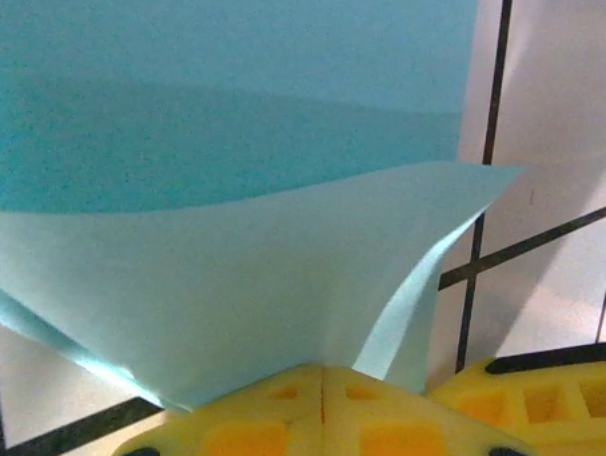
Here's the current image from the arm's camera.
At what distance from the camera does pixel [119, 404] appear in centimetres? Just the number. 7
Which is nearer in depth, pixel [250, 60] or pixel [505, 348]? pixel [250, 60]
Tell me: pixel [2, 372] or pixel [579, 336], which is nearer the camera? pixel [2, 372]
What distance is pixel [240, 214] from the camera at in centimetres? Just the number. 7
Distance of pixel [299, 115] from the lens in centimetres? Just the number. 8
